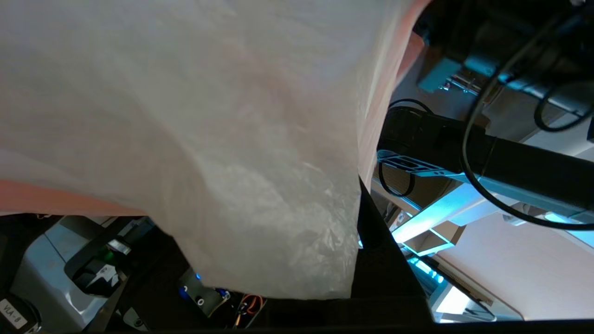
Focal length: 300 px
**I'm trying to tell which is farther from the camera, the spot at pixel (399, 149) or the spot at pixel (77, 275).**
the spot at pixel (77, 275)

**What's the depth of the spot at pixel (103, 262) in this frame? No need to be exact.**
21in

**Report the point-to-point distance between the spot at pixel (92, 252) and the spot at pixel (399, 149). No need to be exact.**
20in

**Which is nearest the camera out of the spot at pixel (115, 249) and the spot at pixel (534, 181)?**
the spot at pixel (534, 181)

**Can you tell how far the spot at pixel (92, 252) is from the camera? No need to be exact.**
20in

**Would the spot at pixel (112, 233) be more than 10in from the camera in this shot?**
yep

